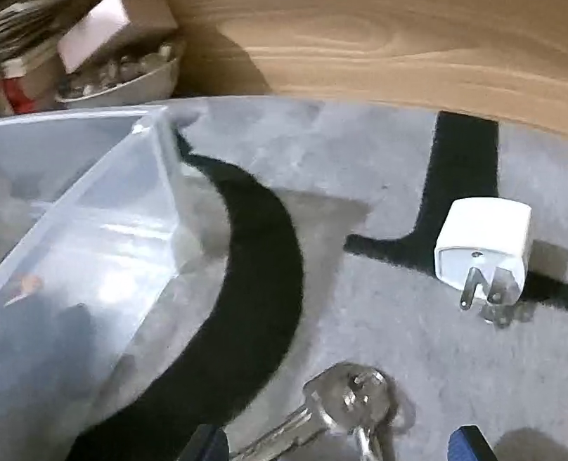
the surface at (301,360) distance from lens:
6.2 in
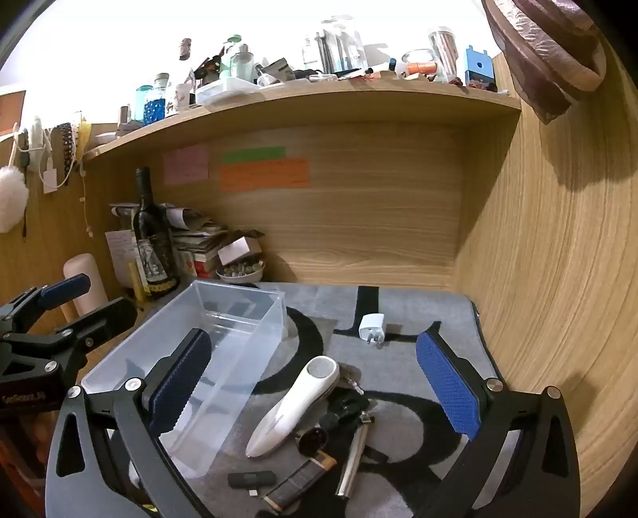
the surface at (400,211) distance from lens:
18.5 in
